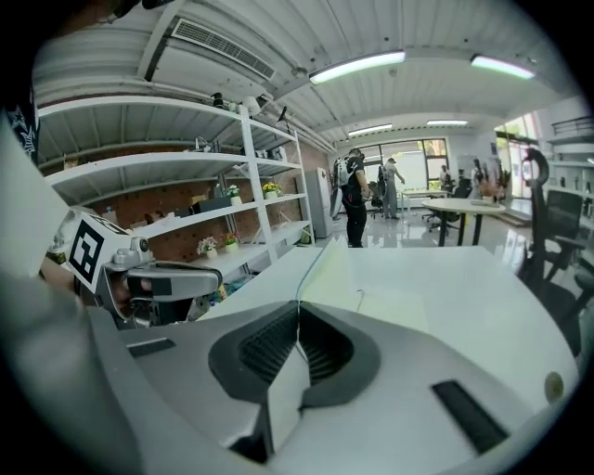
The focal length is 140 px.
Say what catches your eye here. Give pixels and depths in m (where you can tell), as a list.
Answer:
- cream page [383, 304]: 0.248 m
- office chair [563, 211]

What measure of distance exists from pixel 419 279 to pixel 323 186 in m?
2.861

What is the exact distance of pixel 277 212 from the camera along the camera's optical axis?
2.518m

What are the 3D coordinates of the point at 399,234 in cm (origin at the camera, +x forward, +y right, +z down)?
(256.8, 212.1, 1.1)

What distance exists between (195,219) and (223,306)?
0.700 metres

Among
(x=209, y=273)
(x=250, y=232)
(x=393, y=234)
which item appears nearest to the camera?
(x=209, y=273)

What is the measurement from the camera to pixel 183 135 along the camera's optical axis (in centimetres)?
98.7

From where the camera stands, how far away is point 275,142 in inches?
72.44

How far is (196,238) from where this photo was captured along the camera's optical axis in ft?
4.365

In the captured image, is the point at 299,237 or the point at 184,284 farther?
the point at 299,237

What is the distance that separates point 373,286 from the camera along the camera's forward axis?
31.1 centimetres

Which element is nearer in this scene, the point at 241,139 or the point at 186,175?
the point at 186,175

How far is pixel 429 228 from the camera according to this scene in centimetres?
239.1

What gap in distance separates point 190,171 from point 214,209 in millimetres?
540

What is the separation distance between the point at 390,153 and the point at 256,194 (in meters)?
5.335

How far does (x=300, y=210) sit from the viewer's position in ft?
10.431

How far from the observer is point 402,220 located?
3284 millimetres

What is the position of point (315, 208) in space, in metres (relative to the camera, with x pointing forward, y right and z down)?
(2.938, 0.358, -0.542)
